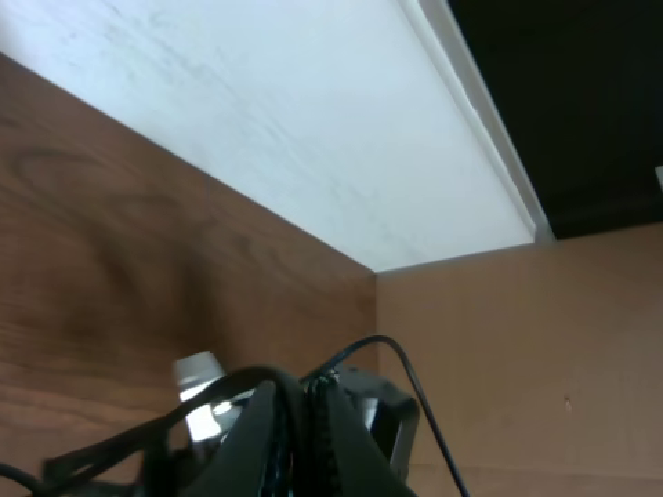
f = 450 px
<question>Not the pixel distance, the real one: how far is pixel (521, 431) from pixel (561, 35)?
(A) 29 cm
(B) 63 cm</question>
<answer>(B)</answer>
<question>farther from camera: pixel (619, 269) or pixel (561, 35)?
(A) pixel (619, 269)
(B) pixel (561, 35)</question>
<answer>(A)</answer>
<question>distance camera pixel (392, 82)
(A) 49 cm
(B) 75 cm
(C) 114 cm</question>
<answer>(A)</answer>
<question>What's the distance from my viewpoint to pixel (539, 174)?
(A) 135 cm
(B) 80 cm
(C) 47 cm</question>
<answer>(B)</answer>
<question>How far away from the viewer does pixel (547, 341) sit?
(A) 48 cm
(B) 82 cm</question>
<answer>(B)</answer>
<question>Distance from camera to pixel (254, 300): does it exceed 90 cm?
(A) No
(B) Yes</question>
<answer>(A)</answer>
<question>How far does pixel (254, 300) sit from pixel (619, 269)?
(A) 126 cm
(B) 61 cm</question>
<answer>(B)</answer>
